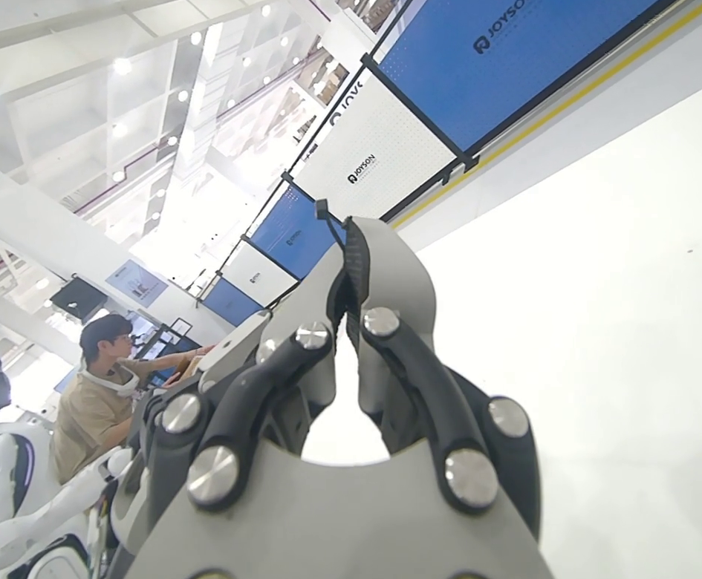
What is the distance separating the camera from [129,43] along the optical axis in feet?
17.181

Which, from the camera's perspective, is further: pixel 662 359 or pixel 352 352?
pixel 352 352

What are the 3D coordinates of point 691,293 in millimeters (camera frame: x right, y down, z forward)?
(247, 1, 241)

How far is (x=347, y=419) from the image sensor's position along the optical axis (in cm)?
51.0

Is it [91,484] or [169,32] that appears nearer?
[91,484]

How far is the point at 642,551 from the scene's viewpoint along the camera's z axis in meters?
0.196

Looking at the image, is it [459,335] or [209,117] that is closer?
[459,335]

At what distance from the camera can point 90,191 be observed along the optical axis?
6.958 metres

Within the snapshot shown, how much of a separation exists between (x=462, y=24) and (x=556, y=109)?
745mm

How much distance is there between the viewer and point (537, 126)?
1.888 metres

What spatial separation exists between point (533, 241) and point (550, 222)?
1.21 inches

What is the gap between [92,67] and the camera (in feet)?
16.412

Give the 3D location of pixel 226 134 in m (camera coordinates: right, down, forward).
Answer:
(-2.941, -3.786, 7.628)

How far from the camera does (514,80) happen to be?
190.2cm

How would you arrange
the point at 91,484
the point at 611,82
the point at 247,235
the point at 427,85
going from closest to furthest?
1. the point at 91,484
2. the point at 611,82
3. the point at 427,85
4. the point at 247,235

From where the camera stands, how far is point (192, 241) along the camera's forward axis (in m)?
7.371

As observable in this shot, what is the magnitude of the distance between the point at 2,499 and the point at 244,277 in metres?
3.301

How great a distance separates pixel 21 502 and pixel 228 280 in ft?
11.302

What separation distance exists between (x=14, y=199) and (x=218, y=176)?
383.8cm

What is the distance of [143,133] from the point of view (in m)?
7.006

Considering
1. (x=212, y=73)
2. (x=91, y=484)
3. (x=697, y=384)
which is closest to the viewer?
(x=697, y=384)

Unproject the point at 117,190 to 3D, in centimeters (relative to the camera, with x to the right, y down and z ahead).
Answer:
(-517.4, -226.1, 720.7)

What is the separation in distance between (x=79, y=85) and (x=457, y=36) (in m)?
6.746
